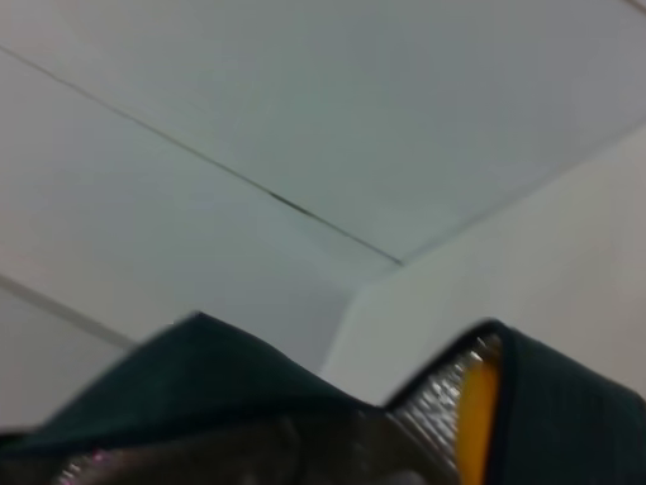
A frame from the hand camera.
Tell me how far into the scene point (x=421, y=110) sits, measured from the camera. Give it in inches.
The distance from the camera to point (x=421, y=110) is 21.8 in.
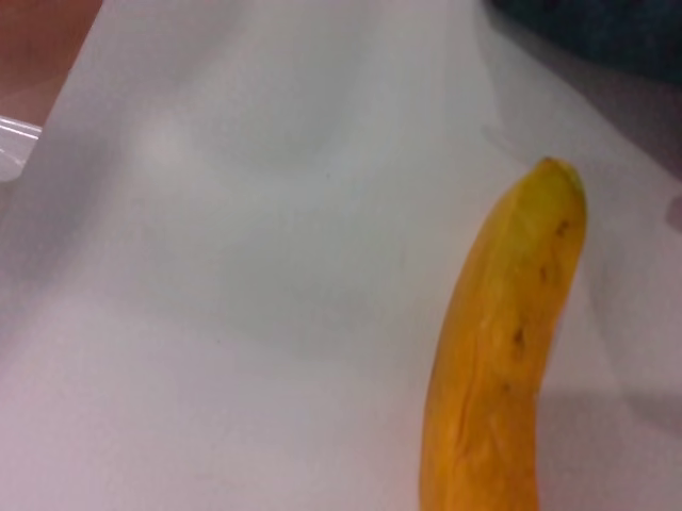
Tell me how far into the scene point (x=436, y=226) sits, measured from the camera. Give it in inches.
The distance from the camera to point (x=436, y=226) is 11.7 in.
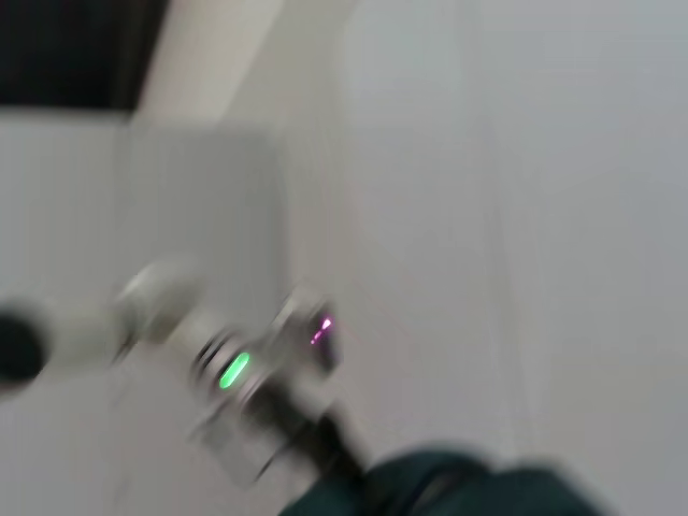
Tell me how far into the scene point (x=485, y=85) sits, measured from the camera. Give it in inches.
The distance from the camera to point (x=485, y=85) is 33.0 in.
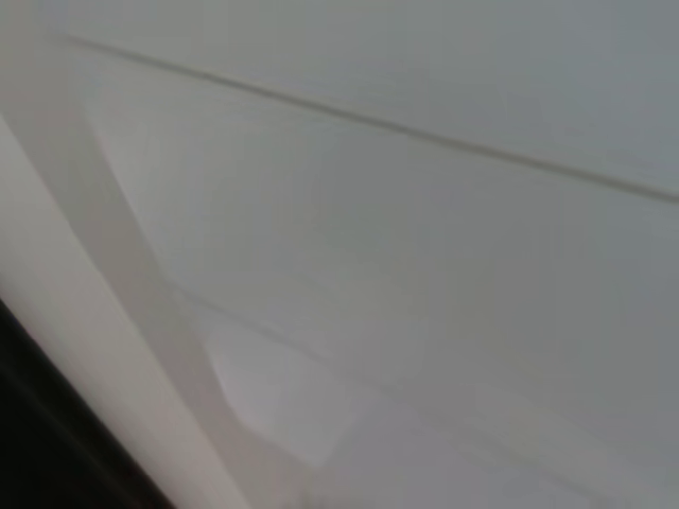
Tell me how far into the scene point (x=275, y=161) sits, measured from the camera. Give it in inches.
The distance from the camera to point (x=275, y=161) is 22.4 in.
